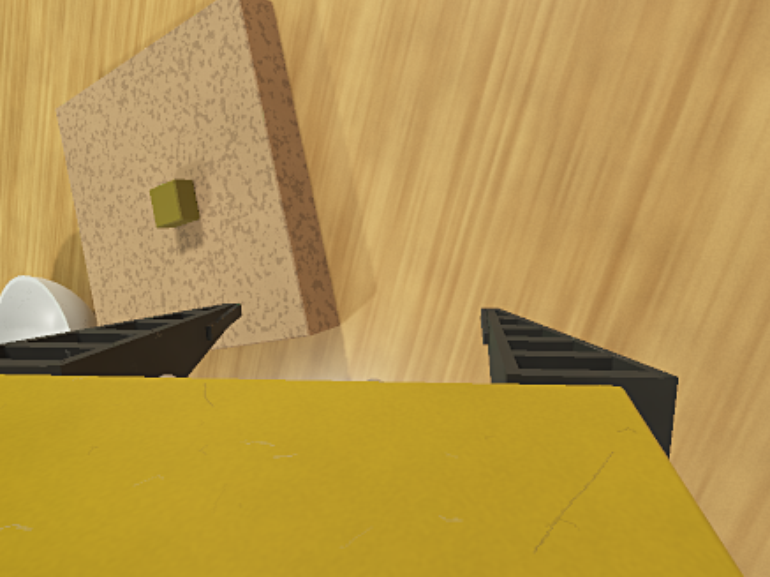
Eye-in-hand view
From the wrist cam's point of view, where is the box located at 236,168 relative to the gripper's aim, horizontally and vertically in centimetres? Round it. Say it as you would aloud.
Nine centimetres left, four centimetres up
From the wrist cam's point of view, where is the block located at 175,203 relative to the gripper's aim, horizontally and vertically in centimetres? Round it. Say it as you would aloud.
Twelve centimetres left, two centimetres up
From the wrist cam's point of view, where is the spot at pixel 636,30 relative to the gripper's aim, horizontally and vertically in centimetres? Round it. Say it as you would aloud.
Ten centimetres right, nine centimetres up
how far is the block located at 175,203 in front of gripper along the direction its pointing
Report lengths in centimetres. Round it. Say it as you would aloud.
Eleven centimetres
